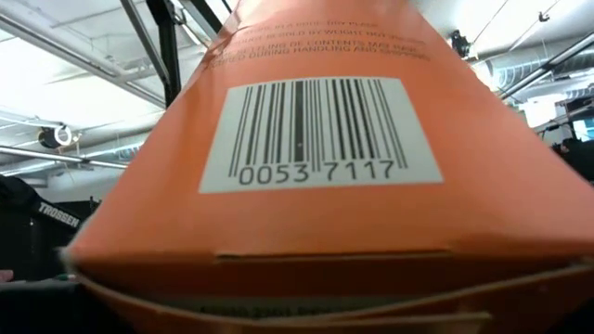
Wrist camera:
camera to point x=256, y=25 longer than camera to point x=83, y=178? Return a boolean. false
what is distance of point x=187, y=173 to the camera About 0.06 meters.
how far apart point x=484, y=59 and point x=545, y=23 Around 0.75 meters.
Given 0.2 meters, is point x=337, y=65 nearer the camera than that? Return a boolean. true
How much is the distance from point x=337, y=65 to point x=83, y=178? Estimated: 5.88 meters.
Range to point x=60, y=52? It's about 2.59 meters away.
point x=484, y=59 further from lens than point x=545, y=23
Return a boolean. true
